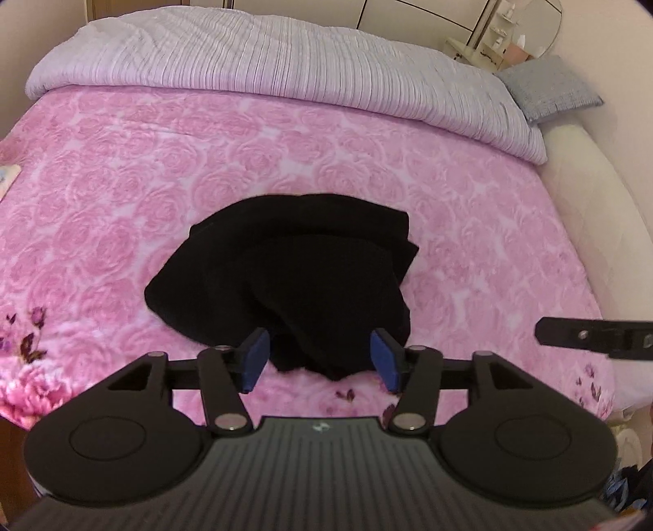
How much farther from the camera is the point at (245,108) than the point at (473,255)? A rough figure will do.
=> 105 millimetres
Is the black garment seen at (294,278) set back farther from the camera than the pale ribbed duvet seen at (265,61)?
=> no
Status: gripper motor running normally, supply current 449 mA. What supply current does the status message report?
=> 449 mA
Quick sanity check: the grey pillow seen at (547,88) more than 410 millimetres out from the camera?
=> yes
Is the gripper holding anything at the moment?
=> No, its blue-tipped fingers are open and empty.
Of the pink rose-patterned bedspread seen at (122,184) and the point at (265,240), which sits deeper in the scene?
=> the pink rose-patterned bedspread seen at (122,184)
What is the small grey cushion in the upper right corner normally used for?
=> It is normally used for resting or supporting your head or back.
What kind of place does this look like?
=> It looks like a bedroom, with the view centred on a bed.
